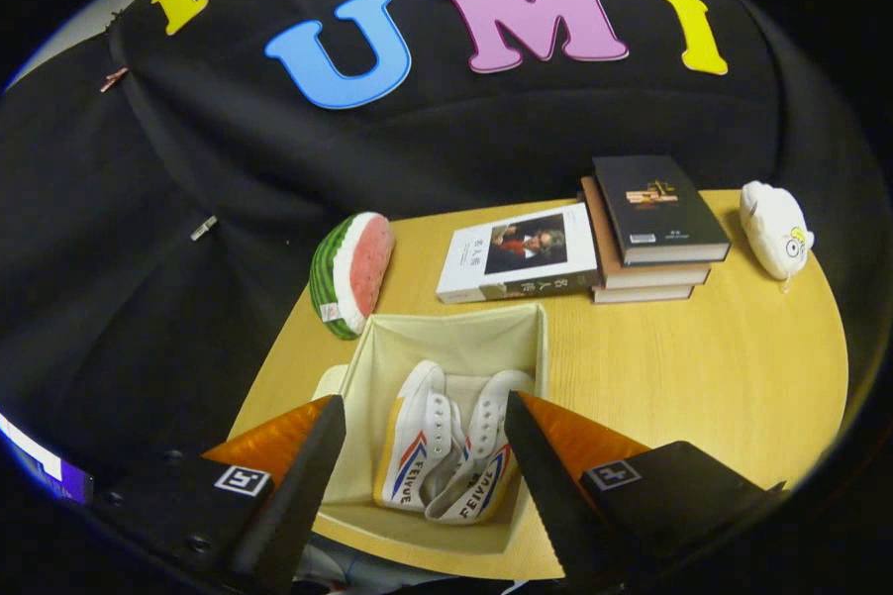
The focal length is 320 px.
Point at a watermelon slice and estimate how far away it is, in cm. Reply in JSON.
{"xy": [353, 250], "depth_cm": 60.7}
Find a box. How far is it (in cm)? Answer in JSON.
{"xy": [481, 343], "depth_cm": 35.4}
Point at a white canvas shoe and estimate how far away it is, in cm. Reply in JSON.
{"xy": [424, 442], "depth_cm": 30.1}
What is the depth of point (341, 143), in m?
0.75
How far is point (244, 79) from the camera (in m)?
0.61
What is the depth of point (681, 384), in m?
0.31
